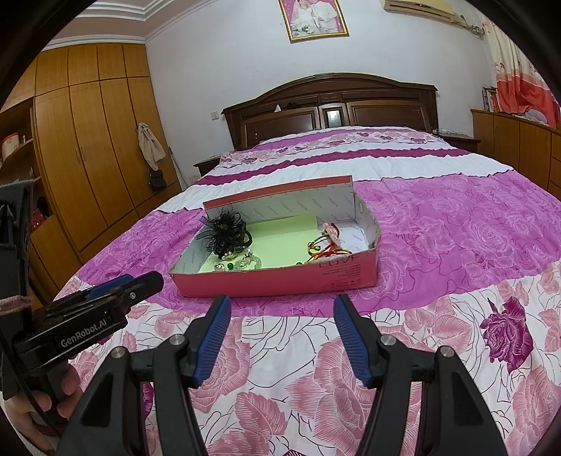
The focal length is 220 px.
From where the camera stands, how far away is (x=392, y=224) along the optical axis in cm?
30.9

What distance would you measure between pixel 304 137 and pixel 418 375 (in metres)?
1.574

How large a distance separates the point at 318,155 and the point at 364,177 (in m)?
0.440

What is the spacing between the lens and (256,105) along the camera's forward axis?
1.704m

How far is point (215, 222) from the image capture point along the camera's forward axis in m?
0.363

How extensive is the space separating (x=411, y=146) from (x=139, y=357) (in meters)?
1.212

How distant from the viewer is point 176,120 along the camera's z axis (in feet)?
6.375

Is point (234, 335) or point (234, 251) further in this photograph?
point (234, 251)

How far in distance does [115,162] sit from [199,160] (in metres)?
0.968

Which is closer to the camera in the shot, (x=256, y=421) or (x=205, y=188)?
(x=256, y=421)

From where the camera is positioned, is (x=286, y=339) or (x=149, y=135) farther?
(x=149, y=135)

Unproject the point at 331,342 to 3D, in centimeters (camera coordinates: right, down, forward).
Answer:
(4.8, 9.3, 18.4)

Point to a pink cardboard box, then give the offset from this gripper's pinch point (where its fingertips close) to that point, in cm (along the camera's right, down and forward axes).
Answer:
[281, 281], offset (-0.1, 0.5, 10.7)

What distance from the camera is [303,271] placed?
0.224 m

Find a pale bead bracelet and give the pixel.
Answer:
(249, 261)

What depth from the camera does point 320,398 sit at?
0.451 ft

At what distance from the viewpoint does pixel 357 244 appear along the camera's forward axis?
29.8 cm

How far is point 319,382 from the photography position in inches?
5.95

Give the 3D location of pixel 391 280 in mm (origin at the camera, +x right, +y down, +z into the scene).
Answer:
(126, 42, 223)
